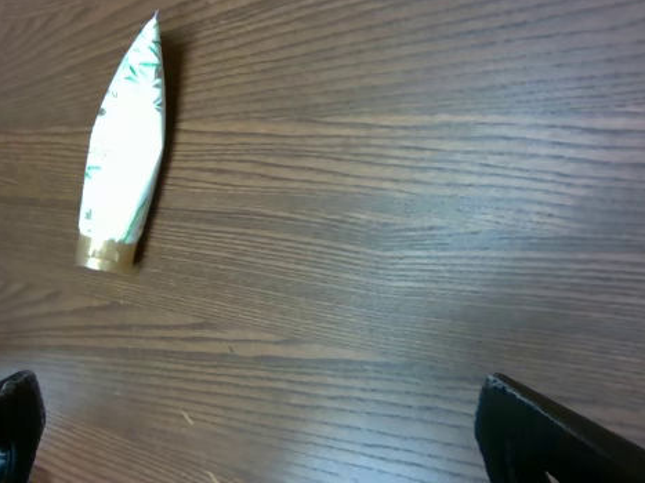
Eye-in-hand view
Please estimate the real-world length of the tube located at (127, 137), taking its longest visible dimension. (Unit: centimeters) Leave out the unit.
20.4
